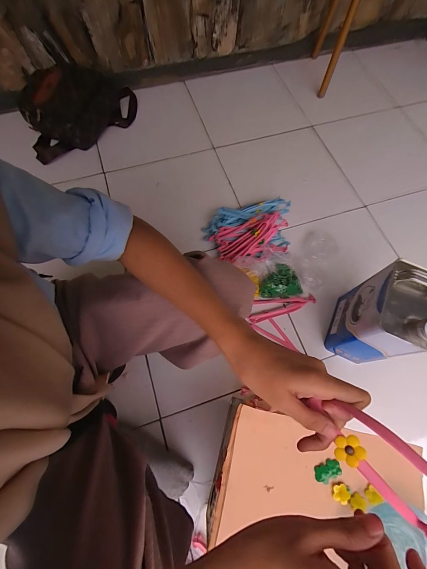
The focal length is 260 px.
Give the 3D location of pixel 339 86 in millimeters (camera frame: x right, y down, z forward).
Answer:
(497, -778, 1018)

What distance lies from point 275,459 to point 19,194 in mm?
450

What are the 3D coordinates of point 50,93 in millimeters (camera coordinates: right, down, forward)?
(-529, -617, 838)

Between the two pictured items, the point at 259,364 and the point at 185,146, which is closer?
the point at 259,364

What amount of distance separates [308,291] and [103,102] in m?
0.938

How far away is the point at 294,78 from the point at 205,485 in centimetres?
151.2

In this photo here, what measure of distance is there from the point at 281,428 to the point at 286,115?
1.042 m

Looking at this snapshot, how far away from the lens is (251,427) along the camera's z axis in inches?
15.53

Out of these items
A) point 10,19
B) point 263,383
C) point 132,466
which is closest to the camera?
point 263,383

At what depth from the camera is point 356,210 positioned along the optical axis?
32.92 inches

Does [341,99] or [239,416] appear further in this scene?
[341,99]

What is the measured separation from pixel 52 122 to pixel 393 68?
1359mm

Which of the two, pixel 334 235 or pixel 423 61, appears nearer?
pixel 334 235

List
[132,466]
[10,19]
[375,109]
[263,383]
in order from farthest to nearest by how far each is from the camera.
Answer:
[375,109], [10,19], [132,466], [263,383]

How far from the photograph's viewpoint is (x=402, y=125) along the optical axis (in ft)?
3.185

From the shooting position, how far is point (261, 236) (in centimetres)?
71.4

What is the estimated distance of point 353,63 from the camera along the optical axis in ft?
3.634

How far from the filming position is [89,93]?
2.919ft

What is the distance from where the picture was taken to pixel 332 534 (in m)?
0.177

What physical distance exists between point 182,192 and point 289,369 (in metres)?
0.796

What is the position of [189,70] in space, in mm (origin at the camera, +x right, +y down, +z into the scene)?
(-92, -820, 992)

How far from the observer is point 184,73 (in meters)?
0.977

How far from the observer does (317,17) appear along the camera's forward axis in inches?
39.38
